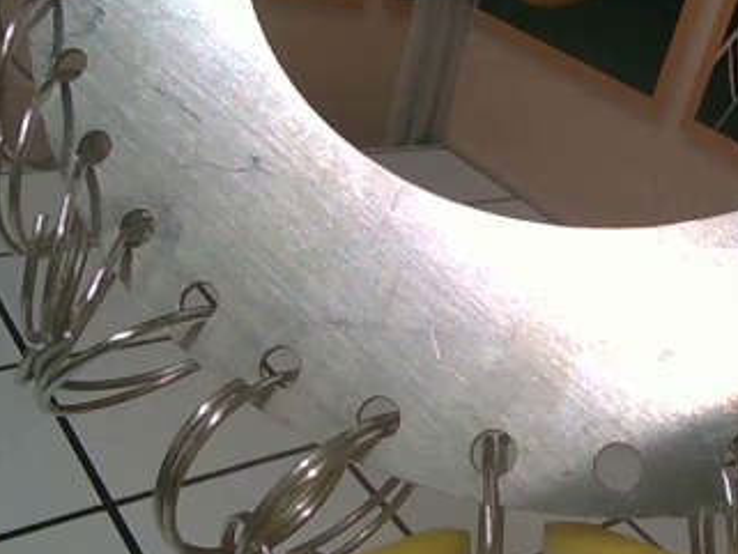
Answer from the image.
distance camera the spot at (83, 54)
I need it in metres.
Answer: 0.113 m
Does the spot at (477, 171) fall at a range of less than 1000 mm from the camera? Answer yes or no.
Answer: yes
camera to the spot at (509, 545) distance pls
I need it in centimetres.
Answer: 38.8 cm
